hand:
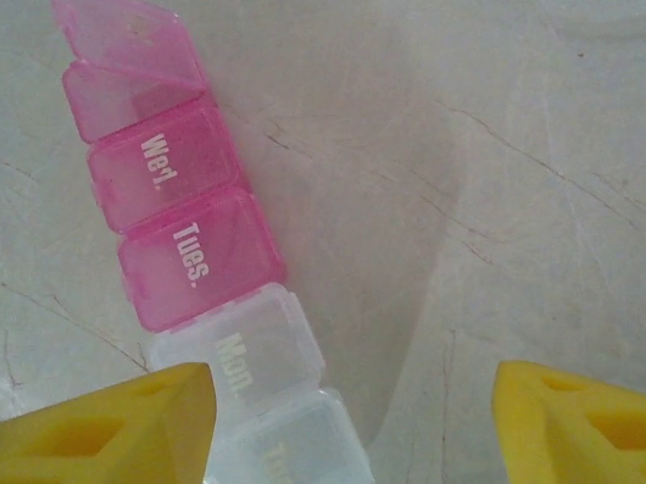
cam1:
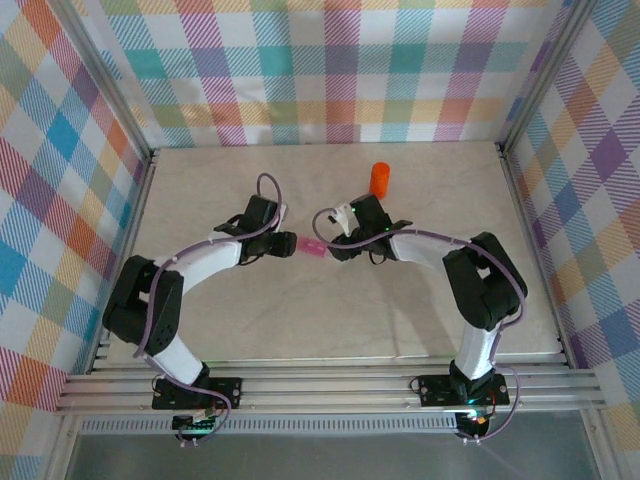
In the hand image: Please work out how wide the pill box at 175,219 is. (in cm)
Maybe 4.1 cm.
